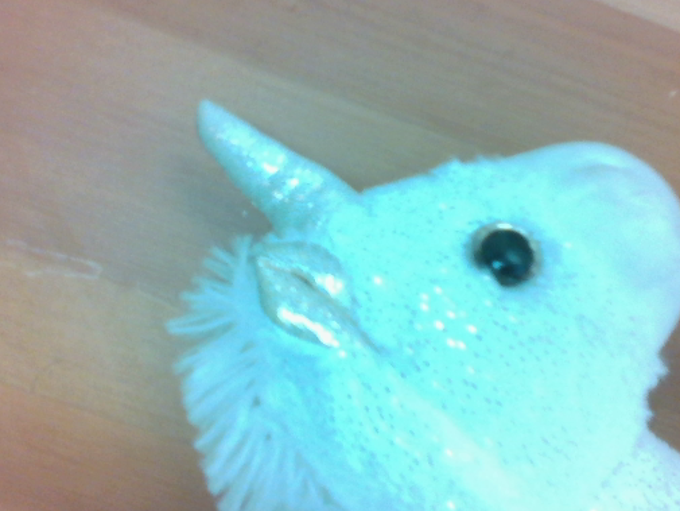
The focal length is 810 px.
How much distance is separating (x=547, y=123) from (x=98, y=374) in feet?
0.403

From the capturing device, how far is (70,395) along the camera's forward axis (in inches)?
7.63

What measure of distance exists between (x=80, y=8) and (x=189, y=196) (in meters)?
0.051

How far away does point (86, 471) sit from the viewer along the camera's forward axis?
0.194 metres

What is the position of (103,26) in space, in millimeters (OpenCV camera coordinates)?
(-56, -54, 195)

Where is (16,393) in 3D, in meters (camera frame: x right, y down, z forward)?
(-0.074, 0.032, 0.193)

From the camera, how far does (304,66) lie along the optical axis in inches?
7.76

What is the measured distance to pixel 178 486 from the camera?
0.194m

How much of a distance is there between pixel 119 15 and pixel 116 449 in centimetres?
10.2

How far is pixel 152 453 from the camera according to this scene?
194 millimetres

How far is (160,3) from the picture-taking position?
0.642 feet

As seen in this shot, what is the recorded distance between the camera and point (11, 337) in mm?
193

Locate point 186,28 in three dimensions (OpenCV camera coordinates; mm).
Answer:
(-36, -54, 196)

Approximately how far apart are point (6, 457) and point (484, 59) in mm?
147

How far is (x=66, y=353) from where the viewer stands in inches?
7.63

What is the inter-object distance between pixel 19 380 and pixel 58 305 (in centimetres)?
1.9

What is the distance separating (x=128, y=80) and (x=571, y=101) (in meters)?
0.107

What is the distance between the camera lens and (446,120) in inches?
7.80
